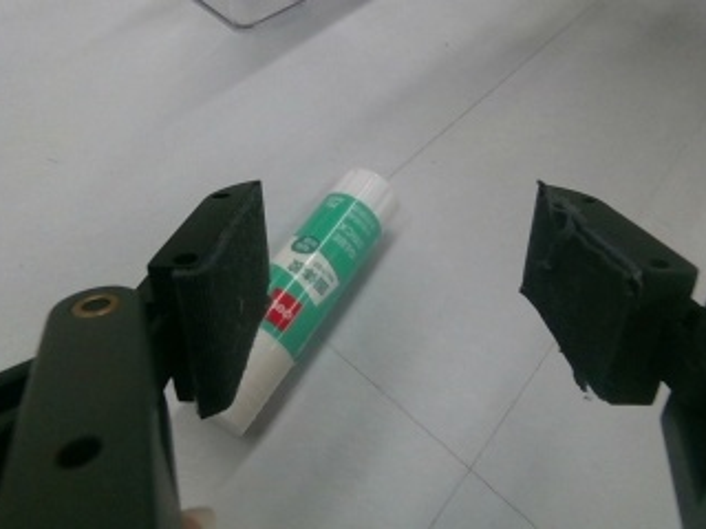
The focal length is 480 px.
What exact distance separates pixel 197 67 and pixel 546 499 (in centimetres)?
22.7

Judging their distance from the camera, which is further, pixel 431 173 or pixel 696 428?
pixel 431 173

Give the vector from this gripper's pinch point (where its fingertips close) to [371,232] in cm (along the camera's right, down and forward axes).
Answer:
(-0.1, -0.6, 5.8)

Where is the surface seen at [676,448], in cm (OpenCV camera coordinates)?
(4.9, 2.8, 7.0)

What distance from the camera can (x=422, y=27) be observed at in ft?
0.862

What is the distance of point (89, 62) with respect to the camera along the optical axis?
0.221 m

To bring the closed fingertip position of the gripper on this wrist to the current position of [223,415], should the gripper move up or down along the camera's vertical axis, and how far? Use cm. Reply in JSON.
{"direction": "down", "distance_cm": 4.5}

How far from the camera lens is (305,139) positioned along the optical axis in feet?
0.690

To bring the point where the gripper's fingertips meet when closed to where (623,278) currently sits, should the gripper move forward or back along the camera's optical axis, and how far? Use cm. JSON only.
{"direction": "back", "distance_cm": 3.0}

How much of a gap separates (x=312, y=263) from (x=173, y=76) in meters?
0.133

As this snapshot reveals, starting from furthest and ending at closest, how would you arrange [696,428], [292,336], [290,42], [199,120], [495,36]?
1. [495,36]
2. [290,42]
3. [199,120]
4. [292,336]
5. [696,428]

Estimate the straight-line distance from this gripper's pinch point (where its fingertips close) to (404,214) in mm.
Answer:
90

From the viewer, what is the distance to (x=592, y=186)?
0.215 meters

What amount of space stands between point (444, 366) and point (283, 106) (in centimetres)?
13.6

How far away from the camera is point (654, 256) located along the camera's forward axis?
0.078m

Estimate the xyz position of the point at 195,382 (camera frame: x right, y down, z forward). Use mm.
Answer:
(-28, 21, 86)

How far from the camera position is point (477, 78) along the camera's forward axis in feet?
0.804

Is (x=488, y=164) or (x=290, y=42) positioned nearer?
(x=488, y=164)

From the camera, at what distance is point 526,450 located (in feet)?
0.499

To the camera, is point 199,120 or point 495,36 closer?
point 199,120

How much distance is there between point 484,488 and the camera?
0.476ft

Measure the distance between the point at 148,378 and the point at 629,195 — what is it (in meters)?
0.219

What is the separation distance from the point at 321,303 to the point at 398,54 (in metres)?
0.161

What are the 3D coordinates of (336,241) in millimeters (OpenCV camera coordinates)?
(-5, -8, 157)

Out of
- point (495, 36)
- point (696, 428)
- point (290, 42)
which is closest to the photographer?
point (696, 428)

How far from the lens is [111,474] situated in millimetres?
52

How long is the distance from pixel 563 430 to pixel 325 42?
20.9 cm
